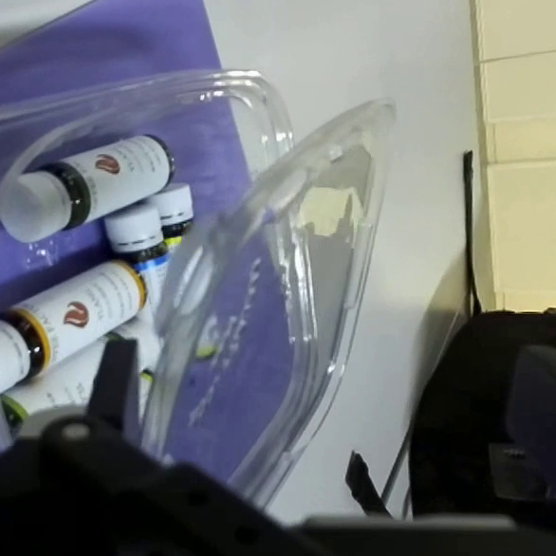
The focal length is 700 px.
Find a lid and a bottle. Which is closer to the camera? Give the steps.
Lid: at (131, 226), depth ≈ 27.0 cm
Bottle: at (80, 188), depth ≈ 23.6 cm
Compare the depths: 23.6 < 27.0
Closer to the camera: bottle
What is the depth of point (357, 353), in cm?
56.9
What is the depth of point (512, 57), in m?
3.836
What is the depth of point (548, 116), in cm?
399.3
